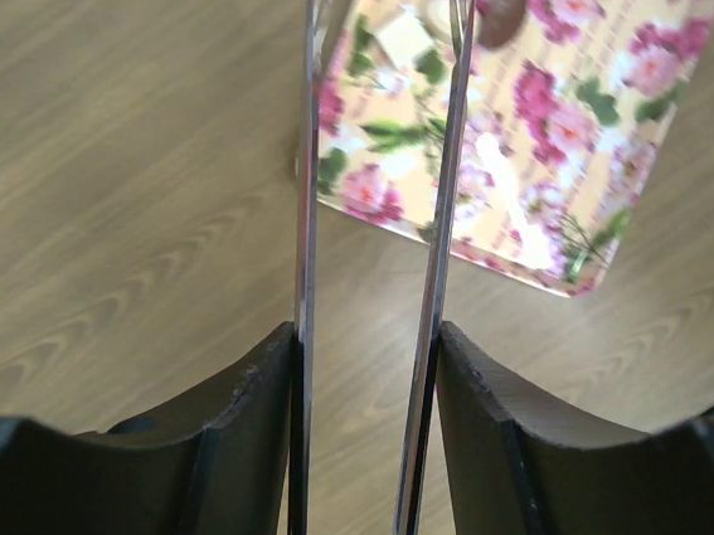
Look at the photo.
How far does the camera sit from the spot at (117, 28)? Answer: Approximately 31.1 centimeters
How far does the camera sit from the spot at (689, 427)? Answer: Approximately 3.4 centimeters
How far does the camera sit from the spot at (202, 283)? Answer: Approximately 32.8 centimeters
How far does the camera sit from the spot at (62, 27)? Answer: Approximately 31.0 centimeters
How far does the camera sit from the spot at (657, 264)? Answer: Approximately 33.8 centimeters
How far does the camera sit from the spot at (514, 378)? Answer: Approximately 9.8 centimeters
